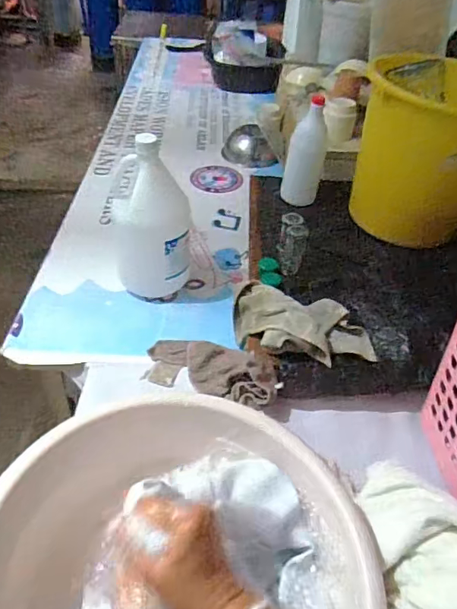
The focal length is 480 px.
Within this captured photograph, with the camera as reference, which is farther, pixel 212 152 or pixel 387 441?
pixel 212 152

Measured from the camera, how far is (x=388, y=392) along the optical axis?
2.692 feet

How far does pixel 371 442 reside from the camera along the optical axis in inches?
32.07

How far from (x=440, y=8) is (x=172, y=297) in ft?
4.000

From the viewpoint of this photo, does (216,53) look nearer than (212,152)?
No

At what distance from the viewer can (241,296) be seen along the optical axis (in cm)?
89.7

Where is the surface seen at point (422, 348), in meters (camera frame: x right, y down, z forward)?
(0.347, 0.078, 0.859)

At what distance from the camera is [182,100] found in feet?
6.066

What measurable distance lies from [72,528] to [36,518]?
51 millimetres

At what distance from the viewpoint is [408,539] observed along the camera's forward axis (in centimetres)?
53.9

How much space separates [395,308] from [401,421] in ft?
0.725

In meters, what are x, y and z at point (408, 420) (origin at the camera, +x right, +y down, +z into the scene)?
(0.303, 0.194, 0.807)

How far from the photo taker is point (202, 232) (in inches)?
47.41

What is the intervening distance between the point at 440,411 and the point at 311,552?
1.025ft

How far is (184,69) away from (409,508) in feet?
6.542

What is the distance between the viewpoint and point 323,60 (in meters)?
1.546

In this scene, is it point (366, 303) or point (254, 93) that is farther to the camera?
point (254, 93)

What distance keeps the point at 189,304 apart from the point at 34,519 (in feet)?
1.706

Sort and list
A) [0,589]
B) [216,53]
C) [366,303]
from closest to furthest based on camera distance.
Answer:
[0,589] < [366,303] < [216,53]

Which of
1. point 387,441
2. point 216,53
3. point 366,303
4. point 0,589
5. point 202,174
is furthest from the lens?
point 216,53

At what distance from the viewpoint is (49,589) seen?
56.9 cm

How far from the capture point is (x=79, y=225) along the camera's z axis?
3.946 ft

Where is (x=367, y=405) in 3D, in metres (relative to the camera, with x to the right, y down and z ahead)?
(0.237, 0.173, 0.821)
